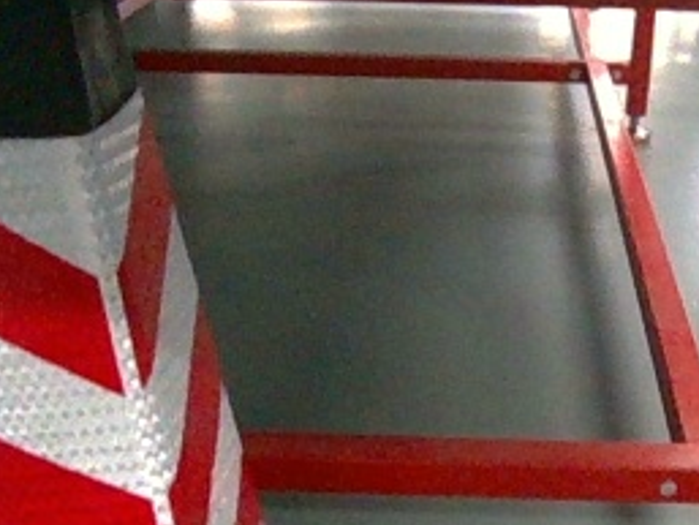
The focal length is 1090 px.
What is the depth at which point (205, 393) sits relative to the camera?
67.3cm

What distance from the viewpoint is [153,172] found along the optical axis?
0.624 m

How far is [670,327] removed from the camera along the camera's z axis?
108.3cm

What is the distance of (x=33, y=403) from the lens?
22.73 inches

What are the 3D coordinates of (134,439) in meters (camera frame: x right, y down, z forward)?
(-0.112, 0.094, 0.581)

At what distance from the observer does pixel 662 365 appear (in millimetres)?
1036

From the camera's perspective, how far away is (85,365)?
569 millimetres

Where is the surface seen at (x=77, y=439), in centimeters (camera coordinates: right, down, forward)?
(-14.1, 9.4, 58.2)

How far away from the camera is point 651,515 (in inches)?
40.35

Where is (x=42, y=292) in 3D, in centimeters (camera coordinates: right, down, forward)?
(-14.9, 1.6, 55.9)

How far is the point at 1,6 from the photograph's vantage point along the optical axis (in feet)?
1.733

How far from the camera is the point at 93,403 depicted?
22.65 inches
